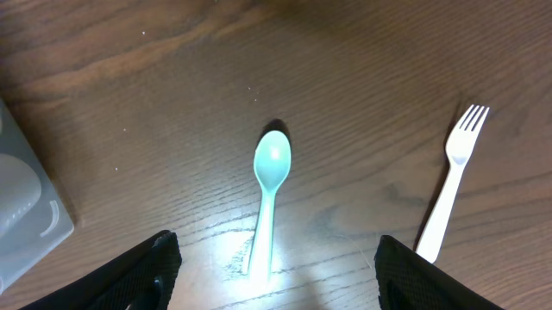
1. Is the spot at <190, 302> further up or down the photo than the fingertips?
Down
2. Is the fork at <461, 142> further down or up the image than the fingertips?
Up
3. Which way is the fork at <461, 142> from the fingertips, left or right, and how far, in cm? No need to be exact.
Right: 17 centimetres
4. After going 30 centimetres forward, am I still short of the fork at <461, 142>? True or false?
False
